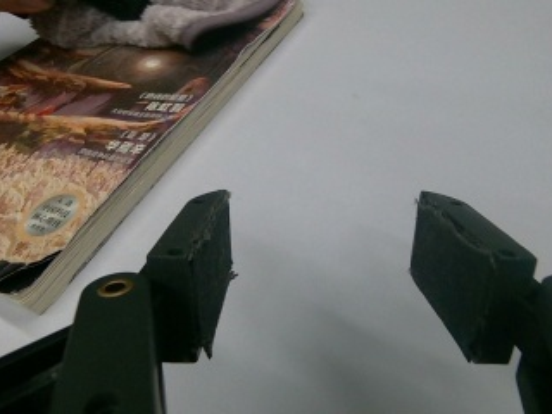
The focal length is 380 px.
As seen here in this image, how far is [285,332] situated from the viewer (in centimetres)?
12.7

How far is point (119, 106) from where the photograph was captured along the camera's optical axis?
0.214m

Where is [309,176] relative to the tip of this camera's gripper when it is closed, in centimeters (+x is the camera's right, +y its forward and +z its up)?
(0.2, 6.1, 2.0)

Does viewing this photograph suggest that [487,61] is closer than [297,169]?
No

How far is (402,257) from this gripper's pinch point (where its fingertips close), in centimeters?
4.6

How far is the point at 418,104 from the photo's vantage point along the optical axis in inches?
7.84

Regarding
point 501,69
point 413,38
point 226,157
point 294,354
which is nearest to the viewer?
point 294,354

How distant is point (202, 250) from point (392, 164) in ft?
0.397

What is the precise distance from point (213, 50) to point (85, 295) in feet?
0.672

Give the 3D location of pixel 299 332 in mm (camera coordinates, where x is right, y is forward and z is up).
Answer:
(8, 127, -42)

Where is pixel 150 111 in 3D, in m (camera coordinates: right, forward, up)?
(-0.067, 0.203, 0.051)

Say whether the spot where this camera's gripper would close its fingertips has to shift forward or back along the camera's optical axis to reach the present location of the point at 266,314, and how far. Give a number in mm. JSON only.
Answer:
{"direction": "forward", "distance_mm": 20}

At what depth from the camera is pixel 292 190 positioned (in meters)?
0.169

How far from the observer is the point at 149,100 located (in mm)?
211

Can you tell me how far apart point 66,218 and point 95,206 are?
0.013 metres

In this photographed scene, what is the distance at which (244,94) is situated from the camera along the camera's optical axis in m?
0.222

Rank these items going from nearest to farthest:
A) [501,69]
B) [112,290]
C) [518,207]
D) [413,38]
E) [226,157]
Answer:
[112,290] < [518,207] < [226,157] < [501,69] < [413,38]

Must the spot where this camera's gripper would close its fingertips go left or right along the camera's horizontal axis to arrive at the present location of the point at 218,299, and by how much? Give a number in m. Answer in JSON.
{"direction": "left", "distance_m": 0.027}

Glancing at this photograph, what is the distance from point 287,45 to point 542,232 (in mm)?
192

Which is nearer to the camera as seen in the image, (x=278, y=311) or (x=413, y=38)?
(x=278, y=311)

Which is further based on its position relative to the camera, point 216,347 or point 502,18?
point 502,18

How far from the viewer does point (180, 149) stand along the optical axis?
0.627ft

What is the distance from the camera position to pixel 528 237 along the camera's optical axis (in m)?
0.139

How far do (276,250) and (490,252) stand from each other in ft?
0.295

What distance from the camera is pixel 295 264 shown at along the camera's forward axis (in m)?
0.144

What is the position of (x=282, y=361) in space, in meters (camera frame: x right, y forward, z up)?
(0.002, 0.121, -0.050)

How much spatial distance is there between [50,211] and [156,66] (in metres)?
0.118
